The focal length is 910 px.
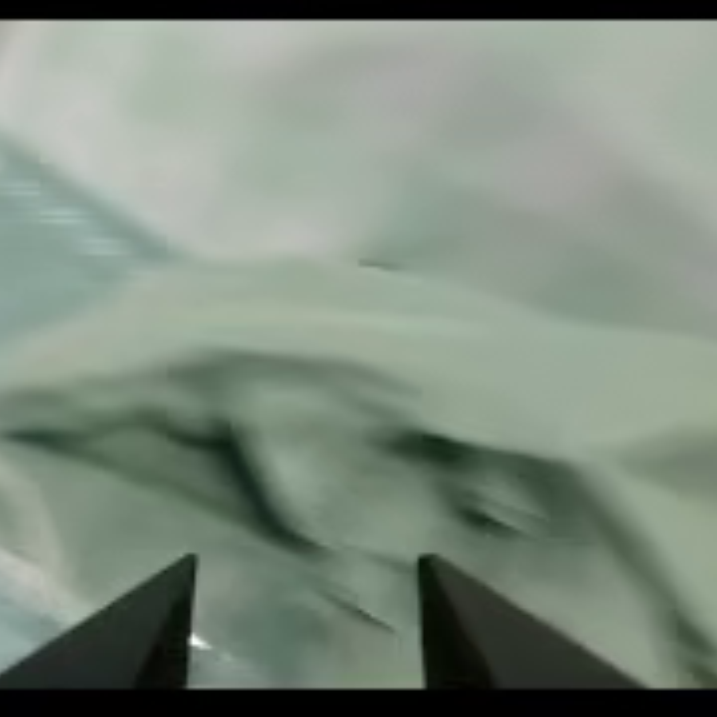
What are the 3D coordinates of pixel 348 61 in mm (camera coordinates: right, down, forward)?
(-4, -113, 356)

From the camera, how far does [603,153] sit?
307mm

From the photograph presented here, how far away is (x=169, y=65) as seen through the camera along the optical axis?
40.7 centimetres

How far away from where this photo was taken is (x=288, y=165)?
1.226 ft

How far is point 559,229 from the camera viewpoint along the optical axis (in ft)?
1.038

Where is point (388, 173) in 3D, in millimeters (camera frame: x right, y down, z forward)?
(11, -70, 350)

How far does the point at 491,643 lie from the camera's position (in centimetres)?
14.9

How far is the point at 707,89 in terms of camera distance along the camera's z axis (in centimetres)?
29.2

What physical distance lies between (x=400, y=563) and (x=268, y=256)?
0.445ft

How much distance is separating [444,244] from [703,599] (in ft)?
0.485

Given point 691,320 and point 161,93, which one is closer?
point 691,320

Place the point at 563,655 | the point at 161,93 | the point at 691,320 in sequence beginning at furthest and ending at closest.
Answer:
the point at 161,93
the point at 691,320
the point at 563,655

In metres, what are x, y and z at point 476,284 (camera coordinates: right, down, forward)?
(0.042, -0.026, 0.333)

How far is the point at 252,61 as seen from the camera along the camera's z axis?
1.252ft

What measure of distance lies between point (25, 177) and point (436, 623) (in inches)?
14.47

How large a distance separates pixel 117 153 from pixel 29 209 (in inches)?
2.62

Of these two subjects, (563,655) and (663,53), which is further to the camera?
(663,53)

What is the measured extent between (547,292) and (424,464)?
76 mm

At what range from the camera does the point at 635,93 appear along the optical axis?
0.300 m

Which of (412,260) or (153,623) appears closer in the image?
(153,623)

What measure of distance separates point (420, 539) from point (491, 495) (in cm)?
3.5

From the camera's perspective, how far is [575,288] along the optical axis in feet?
1.030

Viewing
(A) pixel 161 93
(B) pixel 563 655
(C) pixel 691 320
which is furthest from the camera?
(A) pixel 161 93
